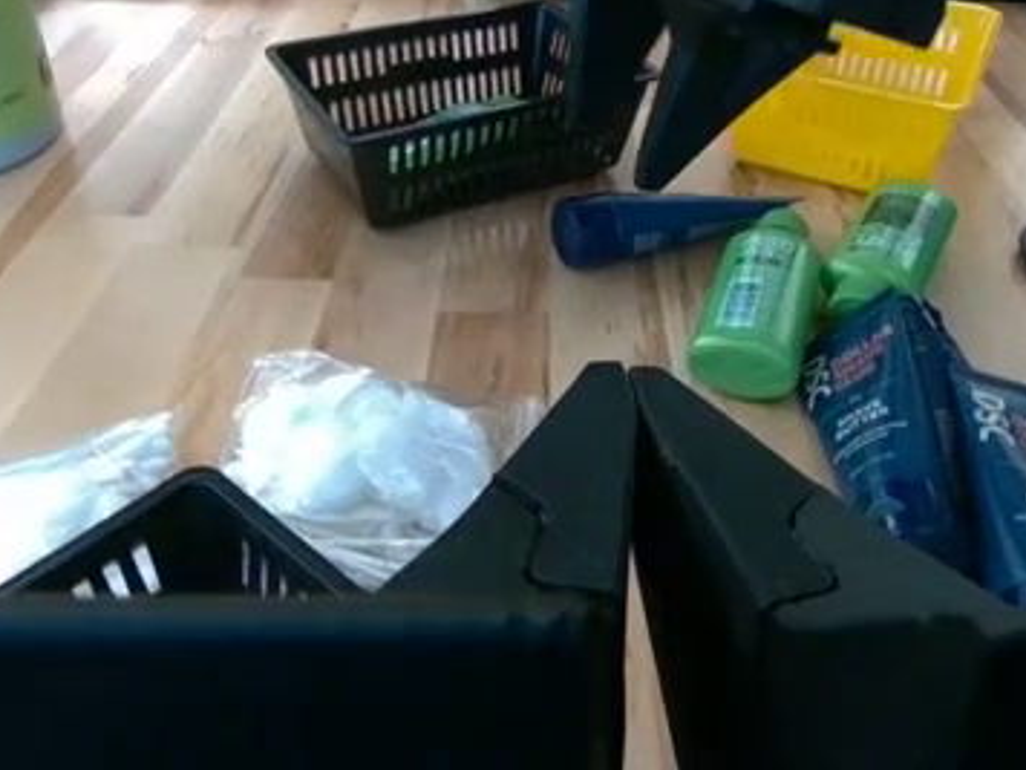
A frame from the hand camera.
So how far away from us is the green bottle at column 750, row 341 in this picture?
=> Around 31.1 cm.
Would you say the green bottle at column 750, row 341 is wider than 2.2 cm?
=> Yes.
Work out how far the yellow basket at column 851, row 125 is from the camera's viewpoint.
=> Around 42.9 cm.
